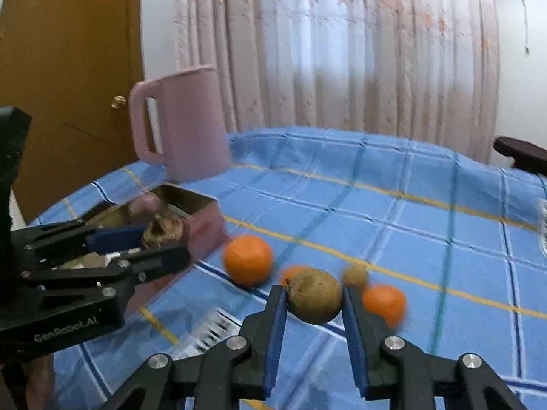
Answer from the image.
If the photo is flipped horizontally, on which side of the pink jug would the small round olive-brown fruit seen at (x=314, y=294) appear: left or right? left
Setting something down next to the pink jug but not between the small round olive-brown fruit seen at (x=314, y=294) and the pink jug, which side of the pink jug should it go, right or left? left
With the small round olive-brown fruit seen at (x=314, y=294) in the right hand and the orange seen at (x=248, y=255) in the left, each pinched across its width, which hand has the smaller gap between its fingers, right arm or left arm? right arm
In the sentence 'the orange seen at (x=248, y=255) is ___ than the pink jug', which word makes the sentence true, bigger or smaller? smaller
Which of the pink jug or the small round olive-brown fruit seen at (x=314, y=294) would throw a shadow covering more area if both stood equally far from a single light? the pink jug
